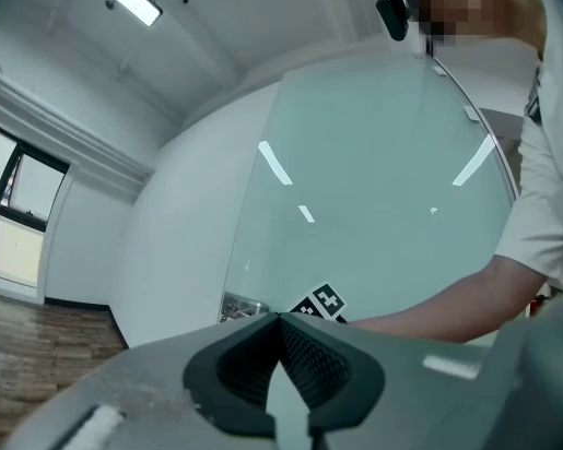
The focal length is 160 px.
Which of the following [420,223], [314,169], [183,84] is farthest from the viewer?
[183,84]

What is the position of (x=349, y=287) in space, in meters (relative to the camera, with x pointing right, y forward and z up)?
(0.168, 0.378, -0.154)

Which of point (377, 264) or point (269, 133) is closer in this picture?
point (377, 264)

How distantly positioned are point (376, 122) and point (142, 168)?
2317 mm

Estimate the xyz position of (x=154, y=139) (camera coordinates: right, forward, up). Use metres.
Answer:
(-1.797, 1.835, 1.242)

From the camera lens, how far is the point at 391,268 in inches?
13.79

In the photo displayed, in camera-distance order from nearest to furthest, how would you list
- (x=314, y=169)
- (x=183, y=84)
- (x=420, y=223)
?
(x=420, y=223) → (x=314, y=169) → (x=183, y=84)

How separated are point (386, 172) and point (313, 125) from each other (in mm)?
341

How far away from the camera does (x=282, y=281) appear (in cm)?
45.5

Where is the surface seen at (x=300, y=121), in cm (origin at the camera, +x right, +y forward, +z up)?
(8.1, 62.4, 43.1)

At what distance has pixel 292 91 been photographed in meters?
0.727

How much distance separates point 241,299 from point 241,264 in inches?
4.47

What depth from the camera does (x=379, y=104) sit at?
49.1cm

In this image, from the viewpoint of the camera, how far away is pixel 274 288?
1.499 feet

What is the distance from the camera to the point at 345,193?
454 millimetres

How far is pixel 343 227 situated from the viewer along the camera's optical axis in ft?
1.406

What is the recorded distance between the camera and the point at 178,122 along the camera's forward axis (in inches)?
82.76

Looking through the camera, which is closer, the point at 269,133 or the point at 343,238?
the point at 343,238

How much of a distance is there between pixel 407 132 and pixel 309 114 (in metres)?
0.383

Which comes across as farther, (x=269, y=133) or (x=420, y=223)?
(x=269, y=133)

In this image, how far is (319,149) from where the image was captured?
1.769ft

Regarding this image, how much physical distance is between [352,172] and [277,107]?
1.825ft

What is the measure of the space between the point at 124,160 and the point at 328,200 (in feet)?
7.264
